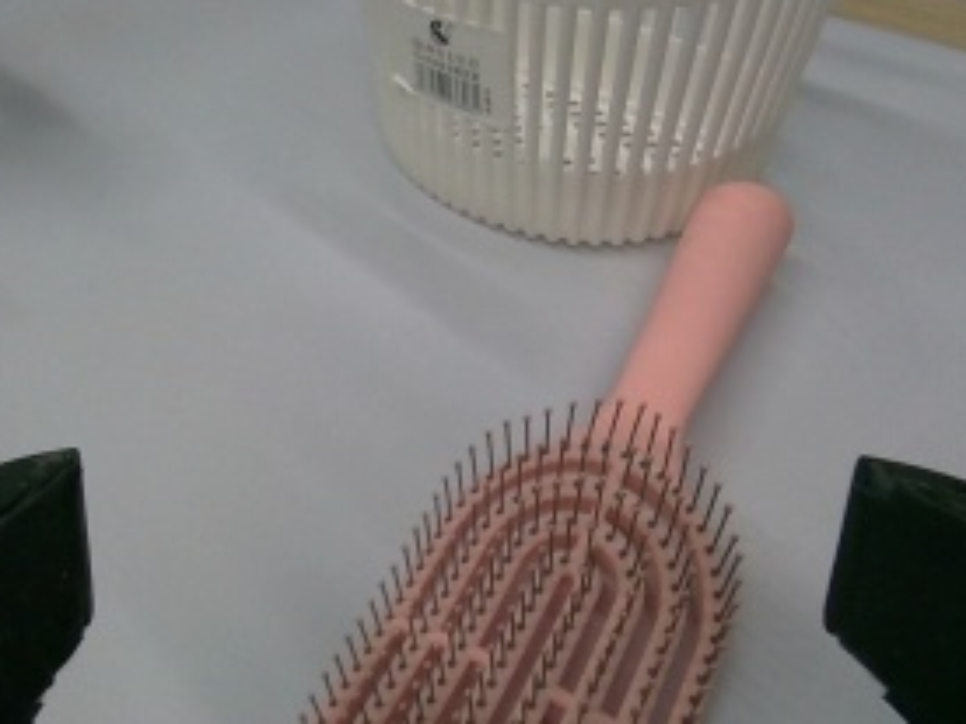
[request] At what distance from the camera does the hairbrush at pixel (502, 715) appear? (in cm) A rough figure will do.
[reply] I'd estimate 16 cm.
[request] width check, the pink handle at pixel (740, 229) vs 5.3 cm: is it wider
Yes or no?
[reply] no
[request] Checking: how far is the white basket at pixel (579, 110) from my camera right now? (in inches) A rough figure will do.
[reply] Depth: 9 in.
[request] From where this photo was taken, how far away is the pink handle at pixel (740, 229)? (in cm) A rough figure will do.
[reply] Approximately 22 cm.
